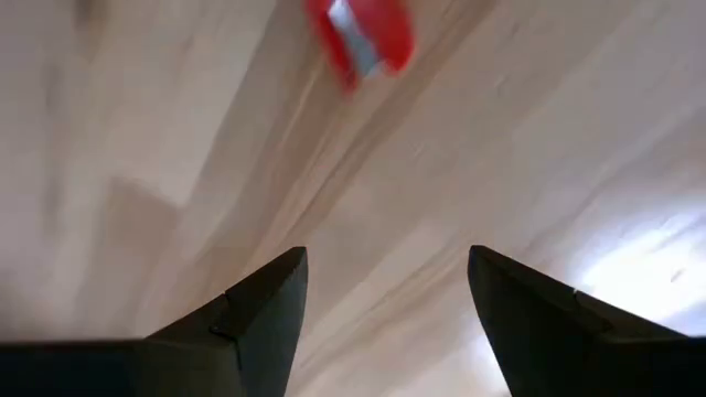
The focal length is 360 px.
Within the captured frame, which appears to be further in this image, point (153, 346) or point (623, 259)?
point (623, 259)

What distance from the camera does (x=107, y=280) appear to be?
7.69 inches

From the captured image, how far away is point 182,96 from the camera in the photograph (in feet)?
0.43

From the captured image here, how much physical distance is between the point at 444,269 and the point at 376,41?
0.368 feet

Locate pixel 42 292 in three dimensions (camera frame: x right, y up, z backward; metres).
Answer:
(-0.184, -0.054, -0.205)

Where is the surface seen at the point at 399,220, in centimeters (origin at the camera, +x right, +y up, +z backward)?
(1.8, -0.9, -16.0)

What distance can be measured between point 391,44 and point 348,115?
0.095 ft

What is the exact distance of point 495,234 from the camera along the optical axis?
162 mm

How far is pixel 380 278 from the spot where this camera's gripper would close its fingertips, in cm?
7.8

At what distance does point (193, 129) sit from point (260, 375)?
0.339 feet

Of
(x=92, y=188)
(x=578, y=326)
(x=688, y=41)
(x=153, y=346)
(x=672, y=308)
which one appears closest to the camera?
(x=153, y=346)

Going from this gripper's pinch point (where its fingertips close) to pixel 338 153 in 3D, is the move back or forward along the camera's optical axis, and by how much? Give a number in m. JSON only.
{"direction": "forward", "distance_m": 0.033}

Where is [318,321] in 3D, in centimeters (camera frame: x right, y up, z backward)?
(-2.4, -7.1, -20.8)

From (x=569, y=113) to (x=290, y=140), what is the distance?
0.10 m

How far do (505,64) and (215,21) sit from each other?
0.316 feet

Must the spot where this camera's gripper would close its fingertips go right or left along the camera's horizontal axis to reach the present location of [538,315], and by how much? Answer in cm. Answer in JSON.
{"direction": "right", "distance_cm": 2.6}

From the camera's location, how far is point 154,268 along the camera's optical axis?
0.615ft

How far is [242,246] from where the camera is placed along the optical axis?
175mm

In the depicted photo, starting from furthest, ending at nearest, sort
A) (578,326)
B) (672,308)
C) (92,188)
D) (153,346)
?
(672,308), (92,188), (578,326), (153,346)

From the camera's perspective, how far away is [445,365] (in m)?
0.23

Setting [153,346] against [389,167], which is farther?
[389,167]

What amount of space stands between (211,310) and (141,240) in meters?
0.14

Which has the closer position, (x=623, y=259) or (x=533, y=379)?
(x=533, y=379)

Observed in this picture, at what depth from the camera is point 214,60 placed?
122mm

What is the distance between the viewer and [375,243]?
169 millimetres

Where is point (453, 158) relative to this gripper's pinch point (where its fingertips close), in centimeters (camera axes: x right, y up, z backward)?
(2.6, 3.5, -3.1)

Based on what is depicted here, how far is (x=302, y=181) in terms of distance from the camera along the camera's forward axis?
15.0cm
